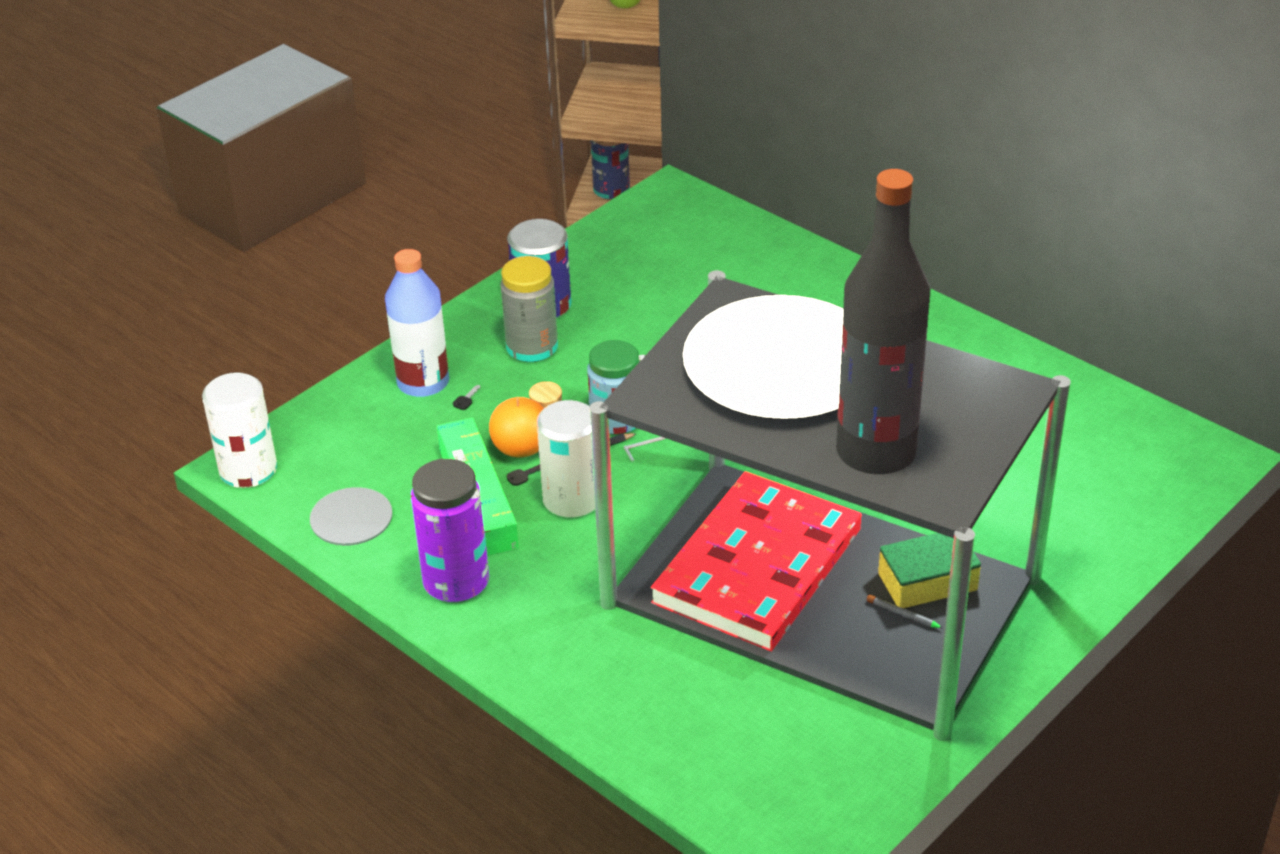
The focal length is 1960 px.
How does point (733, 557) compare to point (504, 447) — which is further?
point (504, 447)

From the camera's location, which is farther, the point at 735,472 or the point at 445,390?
the point at 445,390

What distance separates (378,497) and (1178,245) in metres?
0.94

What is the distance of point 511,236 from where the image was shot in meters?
2.42

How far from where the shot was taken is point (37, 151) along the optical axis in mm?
4408

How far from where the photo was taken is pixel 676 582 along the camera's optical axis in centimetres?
205.9

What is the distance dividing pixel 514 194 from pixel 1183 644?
2.54 m

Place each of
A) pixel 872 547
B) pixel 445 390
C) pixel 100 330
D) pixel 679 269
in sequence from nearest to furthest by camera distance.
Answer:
pixel 872 547
pixel 445 390
pixel 679 269
pixel 100 330

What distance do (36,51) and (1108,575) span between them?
3475mm

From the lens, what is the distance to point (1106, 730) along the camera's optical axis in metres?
1.85

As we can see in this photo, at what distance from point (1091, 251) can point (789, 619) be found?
0.60 m

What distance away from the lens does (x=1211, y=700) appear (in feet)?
6.87

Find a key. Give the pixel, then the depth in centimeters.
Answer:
(521,475), 223.8 centimeters

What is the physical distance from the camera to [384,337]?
3.85 metres

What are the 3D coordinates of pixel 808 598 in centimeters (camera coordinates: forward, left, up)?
(206.3, -17.7, -18.0)

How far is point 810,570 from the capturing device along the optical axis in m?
2.07

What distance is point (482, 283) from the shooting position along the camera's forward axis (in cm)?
253.0

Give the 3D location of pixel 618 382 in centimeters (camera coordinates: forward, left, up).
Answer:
(223.9, 2.5, 5.1)
